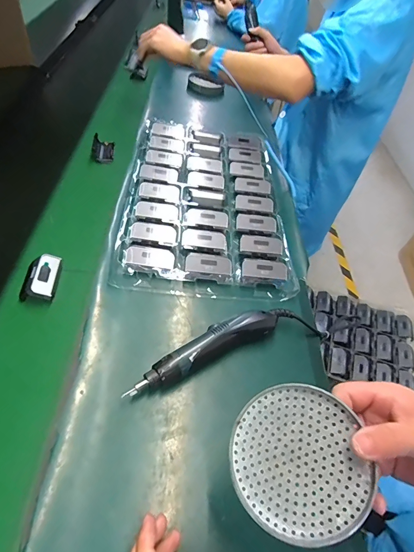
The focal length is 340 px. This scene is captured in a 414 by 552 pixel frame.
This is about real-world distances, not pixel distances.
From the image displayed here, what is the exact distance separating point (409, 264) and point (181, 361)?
150.8cm

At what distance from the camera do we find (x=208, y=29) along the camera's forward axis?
5.122 ft

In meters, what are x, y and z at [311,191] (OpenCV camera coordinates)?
(0.297, -0.240, 0.967)

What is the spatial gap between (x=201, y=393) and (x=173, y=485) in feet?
0.343

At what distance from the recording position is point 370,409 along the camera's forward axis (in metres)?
0.292

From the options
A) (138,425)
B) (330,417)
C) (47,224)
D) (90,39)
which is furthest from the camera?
(90,39)

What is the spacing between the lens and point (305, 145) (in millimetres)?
908

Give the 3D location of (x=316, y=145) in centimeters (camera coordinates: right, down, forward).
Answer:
(28.7, -34.1, 88.9)

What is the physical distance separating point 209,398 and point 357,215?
1654 mm

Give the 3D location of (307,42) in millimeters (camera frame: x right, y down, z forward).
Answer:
(195, -452, 660)

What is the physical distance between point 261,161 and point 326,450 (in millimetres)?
646

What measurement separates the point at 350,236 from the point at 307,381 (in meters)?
1.453

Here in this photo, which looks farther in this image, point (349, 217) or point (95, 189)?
point (349, 217)

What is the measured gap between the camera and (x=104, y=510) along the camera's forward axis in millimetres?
342

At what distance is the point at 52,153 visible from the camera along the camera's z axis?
1.140 meters

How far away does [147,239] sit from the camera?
0.568 meters

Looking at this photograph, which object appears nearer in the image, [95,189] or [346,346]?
[95,189]

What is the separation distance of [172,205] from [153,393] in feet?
1.128

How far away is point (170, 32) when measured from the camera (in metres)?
0.770

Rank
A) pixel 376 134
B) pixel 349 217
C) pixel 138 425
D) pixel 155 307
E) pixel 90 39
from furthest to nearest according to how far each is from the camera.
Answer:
pixel 349 217, pixel 90 39, pixel 376 134, pixel 155 307, pixel 138 425

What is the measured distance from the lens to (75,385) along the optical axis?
0.405 m

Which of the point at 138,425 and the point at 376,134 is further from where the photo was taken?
the point at 376,134

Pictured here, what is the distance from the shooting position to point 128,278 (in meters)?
0.519
